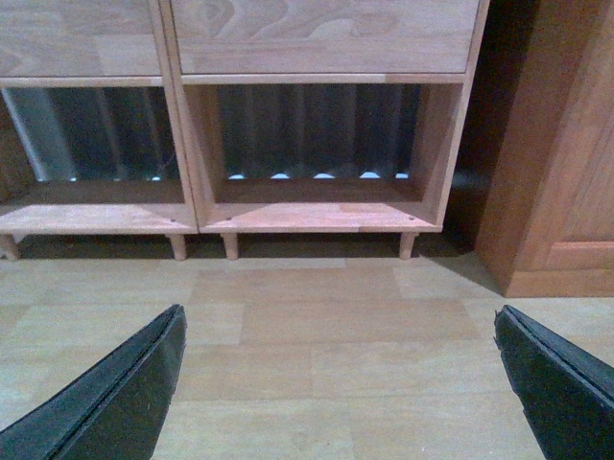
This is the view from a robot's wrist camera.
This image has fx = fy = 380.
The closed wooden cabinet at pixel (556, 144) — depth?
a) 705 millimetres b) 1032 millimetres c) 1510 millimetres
a
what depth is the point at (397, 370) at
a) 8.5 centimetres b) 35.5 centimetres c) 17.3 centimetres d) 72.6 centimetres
d
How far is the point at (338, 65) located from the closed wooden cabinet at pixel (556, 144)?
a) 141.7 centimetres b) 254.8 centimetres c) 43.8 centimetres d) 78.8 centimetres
c
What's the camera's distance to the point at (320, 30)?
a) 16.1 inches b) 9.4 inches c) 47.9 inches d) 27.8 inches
d
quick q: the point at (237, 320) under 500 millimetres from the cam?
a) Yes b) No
b
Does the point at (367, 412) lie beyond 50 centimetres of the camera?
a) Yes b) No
a
